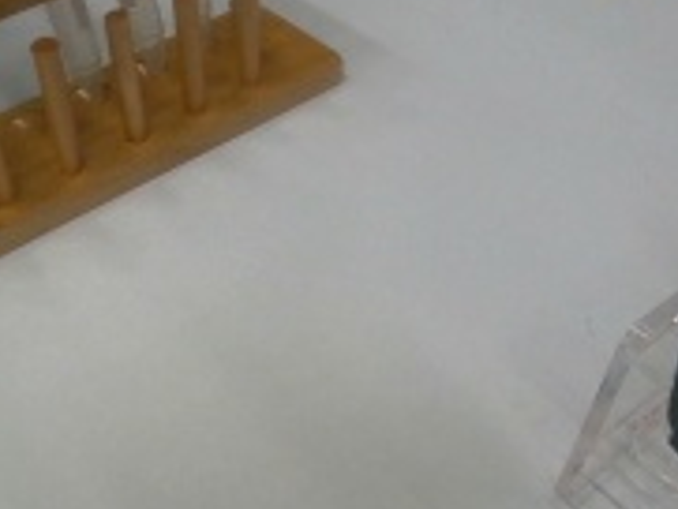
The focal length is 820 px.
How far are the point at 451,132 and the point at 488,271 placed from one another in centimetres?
7.9

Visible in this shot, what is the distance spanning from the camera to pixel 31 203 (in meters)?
0.299

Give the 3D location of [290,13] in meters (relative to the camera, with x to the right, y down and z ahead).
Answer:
(-0.026, -0.127, 0.425)

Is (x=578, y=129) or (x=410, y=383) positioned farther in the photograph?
(x=578, y=129)

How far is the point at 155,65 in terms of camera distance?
355 mm

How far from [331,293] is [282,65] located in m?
0.123

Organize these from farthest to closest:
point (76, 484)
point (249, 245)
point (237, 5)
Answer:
point (237, 5) > point (249, 245) > point (76, 484)

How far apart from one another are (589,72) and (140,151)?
0.207 meters

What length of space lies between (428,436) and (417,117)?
6.23 inches

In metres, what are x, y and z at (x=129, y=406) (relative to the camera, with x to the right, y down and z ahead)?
(-0.068, 0.049, 0.258)

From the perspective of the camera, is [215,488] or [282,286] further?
[282,286]

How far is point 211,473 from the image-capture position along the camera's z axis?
0.244 metres

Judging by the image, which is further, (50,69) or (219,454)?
(50,69)

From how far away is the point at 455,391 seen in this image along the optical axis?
0.886 feet

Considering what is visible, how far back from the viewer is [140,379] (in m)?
0.265

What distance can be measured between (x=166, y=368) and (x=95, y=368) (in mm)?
24

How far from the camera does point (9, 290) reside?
0.946 ft

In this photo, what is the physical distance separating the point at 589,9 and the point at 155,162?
0.237 meters

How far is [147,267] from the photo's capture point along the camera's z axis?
30.0 cm

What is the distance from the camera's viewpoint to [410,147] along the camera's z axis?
0.352 metres

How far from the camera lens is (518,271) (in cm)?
30.7

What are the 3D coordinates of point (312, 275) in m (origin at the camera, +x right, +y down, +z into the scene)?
(-0.011, 0.007, 0.300)

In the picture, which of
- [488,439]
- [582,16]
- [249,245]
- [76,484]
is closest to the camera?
[76,484]
